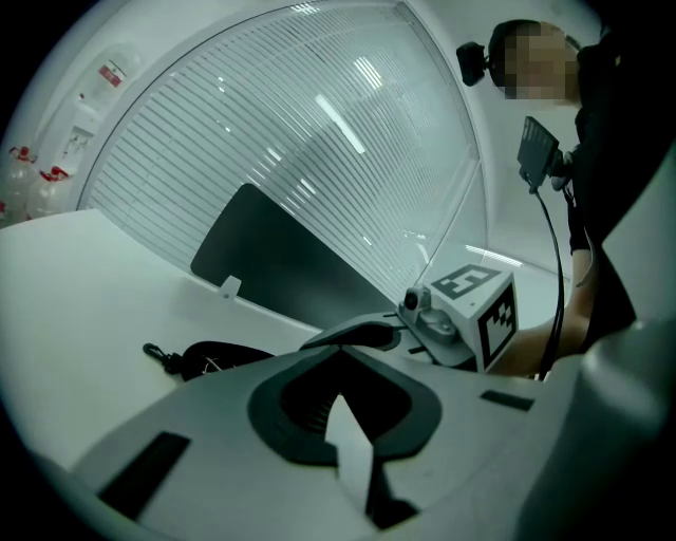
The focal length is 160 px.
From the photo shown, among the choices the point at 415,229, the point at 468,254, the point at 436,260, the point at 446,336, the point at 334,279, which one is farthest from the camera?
the point at 468,254

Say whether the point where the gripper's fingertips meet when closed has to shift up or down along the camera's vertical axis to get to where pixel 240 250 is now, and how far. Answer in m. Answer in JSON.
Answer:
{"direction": "up", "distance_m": 0.095}

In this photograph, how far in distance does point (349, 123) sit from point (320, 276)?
1.498 ft

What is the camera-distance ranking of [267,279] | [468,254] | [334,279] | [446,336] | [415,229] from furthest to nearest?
[468,254] → [415,229] → [334,279] → [267,279] → [446,336]

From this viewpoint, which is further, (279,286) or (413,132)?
(413,132)

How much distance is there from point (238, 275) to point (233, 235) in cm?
8.9

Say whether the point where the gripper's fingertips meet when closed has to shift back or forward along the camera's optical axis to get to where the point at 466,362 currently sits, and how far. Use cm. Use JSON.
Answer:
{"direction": "back", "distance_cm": 3.0}

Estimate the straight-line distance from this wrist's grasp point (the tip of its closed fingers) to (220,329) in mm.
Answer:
249

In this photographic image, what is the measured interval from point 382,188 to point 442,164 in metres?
0.475

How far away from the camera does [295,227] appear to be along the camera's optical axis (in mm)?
355

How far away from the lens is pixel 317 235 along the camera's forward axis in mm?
452

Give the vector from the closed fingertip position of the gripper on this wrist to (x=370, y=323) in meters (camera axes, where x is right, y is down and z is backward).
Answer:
(0.023, -0.002, -0.038)

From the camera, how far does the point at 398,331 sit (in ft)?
0.446

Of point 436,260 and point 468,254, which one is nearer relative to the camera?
point 436,260

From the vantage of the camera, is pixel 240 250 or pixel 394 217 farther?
pixel 394 217

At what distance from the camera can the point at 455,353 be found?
0.288 ft

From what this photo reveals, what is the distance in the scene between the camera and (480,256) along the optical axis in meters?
1.472

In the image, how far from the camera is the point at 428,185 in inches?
24.87

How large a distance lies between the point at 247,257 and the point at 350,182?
1.162 feet

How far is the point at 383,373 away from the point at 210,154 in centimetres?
43.4

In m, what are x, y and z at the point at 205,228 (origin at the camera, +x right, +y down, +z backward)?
(-0.281, -0.089, -0.277)

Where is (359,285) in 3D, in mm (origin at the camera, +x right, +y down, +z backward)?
(74, 51, -534)

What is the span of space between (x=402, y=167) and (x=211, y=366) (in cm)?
75.2

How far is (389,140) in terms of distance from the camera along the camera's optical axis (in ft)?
1.488

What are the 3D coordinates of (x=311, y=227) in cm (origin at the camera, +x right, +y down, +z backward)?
(-7.4, -12.0, -43.3)

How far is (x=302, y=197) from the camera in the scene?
39.0cm

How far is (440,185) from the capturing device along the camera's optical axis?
68.5cm
